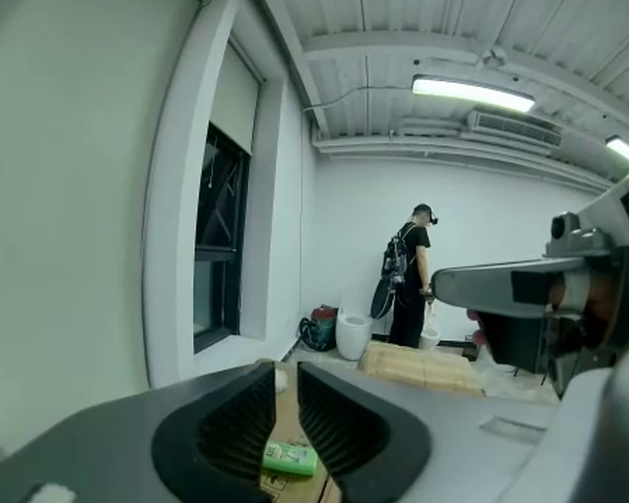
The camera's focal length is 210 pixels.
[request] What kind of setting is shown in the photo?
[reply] It is an indoor room with pale walls and an exposed metal ceiling fitted with bright lights.
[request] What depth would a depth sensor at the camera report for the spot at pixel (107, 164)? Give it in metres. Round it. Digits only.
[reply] 0.5
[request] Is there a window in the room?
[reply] Yes, on the left
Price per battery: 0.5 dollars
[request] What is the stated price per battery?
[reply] 0.5 dollars
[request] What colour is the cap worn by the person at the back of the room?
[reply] Black
